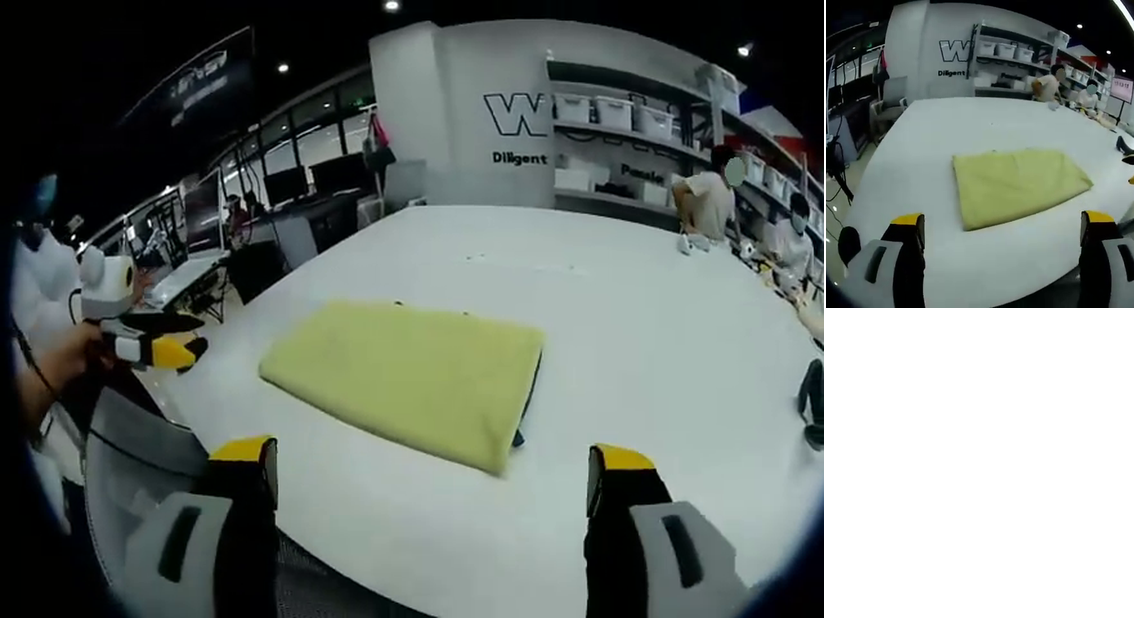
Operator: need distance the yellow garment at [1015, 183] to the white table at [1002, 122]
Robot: Roughly 39.2 centimeters.
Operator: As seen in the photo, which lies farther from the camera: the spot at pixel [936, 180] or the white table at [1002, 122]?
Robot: The white table at [1002, 122].
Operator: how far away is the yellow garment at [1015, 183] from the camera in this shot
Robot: Roughly 31.4 centimeters.
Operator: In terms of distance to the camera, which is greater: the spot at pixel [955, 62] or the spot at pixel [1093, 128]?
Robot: The spot at pixel [955, 62].
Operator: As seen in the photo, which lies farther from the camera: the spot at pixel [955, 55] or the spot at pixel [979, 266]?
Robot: The spot at pixel [955, 55].
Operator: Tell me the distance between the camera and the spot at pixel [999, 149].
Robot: Roughly 43.1 centimeters.
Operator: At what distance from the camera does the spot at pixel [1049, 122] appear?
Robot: Roughly 71.6 centimeters.
